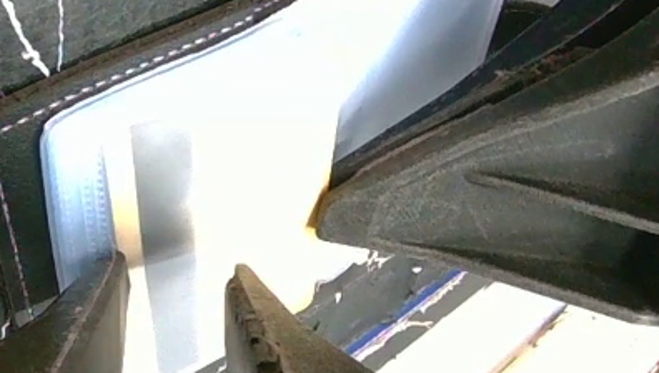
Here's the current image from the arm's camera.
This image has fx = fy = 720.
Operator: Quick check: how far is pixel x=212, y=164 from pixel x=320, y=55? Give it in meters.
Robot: 0.032 meters
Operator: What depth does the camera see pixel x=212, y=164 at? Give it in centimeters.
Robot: Roughly 14.5 centimeters.
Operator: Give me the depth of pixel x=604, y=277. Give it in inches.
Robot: About 7.4 inches.
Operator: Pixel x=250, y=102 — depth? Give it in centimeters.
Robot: Depth: 14.4 centimeters.
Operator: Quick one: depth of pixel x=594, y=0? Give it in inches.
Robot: I'd estimate 6.8 inches.
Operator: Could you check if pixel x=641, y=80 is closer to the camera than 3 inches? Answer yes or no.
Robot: No.
